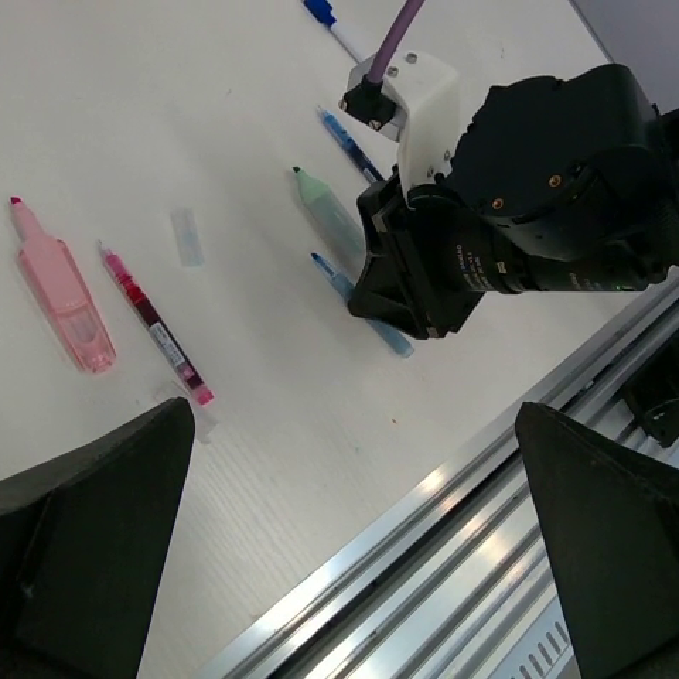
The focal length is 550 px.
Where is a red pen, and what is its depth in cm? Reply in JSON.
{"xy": [164, 340], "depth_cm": 34.0}
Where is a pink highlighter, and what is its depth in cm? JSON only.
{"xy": [48, 268], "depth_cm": 32.1}
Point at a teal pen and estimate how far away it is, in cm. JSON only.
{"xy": [391, 335], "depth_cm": 41.8}
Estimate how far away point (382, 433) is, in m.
0.395
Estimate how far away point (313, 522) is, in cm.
35.5
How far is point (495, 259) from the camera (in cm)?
28.4
